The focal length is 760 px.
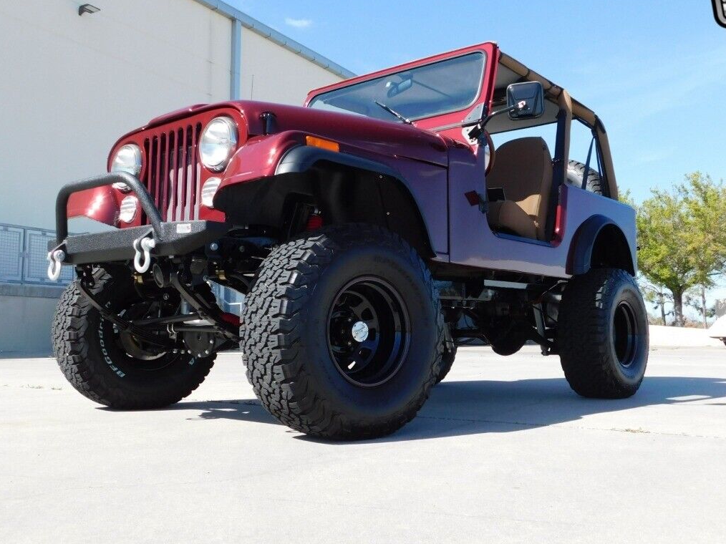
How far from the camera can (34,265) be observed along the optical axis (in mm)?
13692

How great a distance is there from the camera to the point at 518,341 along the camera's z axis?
5.39m

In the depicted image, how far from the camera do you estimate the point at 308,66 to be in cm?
2312

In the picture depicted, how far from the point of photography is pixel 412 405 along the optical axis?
3.27 metres

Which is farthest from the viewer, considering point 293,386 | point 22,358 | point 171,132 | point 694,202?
point 694,202

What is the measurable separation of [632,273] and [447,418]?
8.93ft

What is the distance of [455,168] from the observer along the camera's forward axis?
3.98 metres

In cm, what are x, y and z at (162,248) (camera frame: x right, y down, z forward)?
(-81, -10, 306)

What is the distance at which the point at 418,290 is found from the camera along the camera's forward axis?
336cm

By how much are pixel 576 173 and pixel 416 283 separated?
3038 millimetres

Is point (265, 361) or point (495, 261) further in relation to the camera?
point (495, 261)

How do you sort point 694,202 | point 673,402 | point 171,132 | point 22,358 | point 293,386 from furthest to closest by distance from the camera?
1. point 694,202
2. point 22,358
3. point 673,402
4. point 171,132
5. point 293,386

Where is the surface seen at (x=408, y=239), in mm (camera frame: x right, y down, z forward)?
(232, -166, 3834)

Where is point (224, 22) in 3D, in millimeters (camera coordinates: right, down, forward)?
(-3762, -6780, 20454)

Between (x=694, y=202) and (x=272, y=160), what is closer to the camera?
(x=272, y=160)

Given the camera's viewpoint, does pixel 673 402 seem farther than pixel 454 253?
Yes

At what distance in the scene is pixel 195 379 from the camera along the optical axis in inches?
175

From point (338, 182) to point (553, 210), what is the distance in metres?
2.05

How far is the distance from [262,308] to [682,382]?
191 inches

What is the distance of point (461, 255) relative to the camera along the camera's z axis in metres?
3.93

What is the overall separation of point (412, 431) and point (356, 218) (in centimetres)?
104

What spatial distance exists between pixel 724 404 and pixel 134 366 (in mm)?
3530

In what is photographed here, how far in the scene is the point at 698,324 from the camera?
38005 mm
